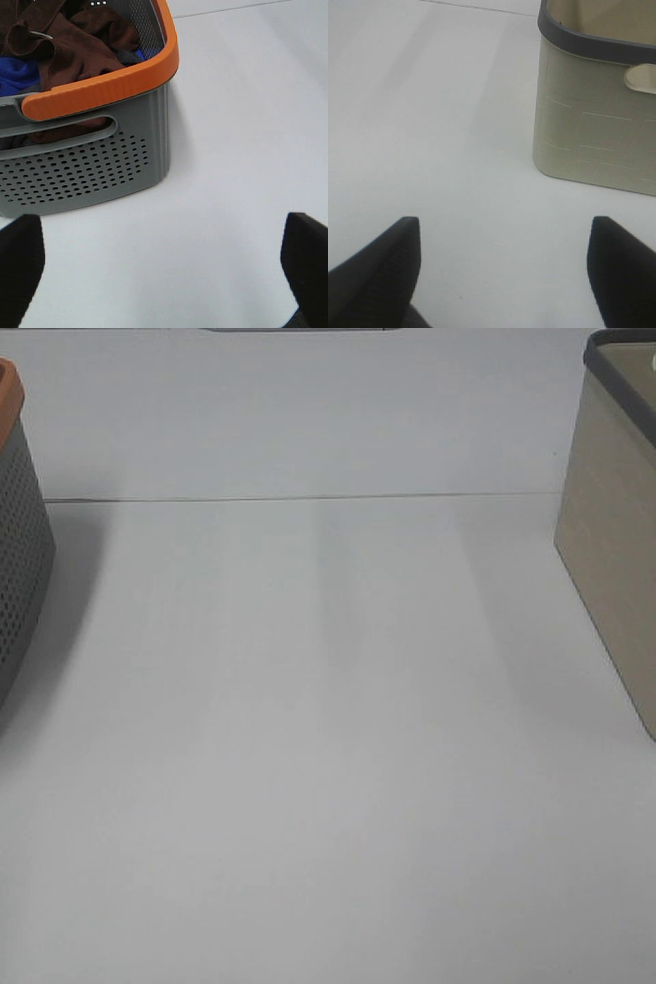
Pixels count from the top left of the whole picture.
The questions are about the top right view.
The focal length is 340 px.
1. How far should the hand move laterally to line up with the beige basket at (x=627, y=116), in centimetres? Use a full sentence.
In the left-right direction, the beige basket at (x=627, y=116) is displaced from the claw by 11.2 centimetres to the right.
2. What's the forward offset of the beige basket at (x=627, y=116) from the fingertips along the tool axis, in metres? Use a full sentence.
Depth-wise, along the approach, the beige basket at (x=627, y=116) lies in front of the fingers by 0.189 metres.
